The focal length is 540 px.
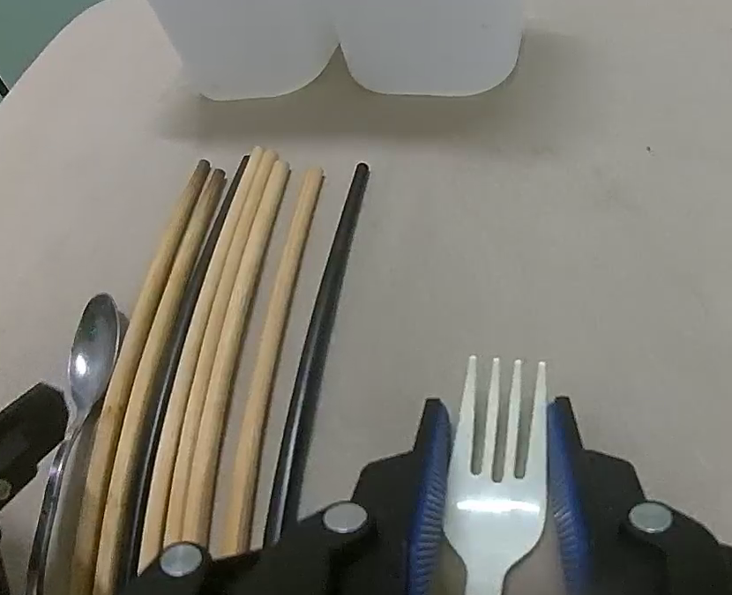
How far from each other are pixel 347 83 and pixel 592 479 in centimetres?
19.1

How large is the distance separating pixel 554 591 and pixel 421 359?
0.235 feet

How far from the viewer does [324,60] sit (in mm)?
211

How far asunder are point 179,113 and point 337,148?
0.330ft

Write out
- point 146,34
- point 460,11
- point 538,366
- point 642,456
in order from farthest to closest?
point 146,34 → point 460,11 → point 538,366 → point 642,456

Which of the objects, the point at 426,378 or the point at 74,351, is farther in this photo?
the point at 74,351

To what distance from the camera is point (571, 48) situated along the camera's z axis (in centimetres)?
20.1

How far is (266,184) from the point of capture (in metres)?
0.196

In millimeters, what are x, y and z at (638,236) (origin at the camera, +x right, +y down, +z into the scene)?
(83, -19, 149)

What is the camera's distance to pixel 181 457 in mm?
150

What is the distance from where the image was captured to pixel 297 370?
0.153 meters

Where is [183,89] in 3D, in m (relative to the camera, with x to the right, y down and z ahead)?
(-0.100, -0.105, 0.258)

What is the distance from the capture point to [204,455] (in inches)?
5.81

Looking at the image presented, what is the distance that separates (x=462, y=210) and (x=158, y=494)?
0.427 feet

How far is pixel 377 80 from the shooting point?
0.683 feet

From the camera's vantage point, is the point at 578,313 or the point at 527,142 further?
the point at 527,142

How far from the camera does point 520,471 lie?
0.122 meters

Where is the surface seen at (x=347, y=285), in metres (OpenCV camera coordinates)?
(-0.006, -0.004, 0.169)

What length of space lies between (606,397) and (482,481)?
41 mm

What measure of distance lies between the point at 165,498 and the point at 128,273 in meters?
0.092

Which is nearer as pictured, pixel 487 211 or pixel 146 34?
pixel 487 211

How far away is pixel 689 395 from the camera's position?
0.400 feet

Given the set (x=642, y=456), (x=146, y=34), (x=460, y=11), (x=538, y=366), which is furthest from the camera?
(x=146, y=34)
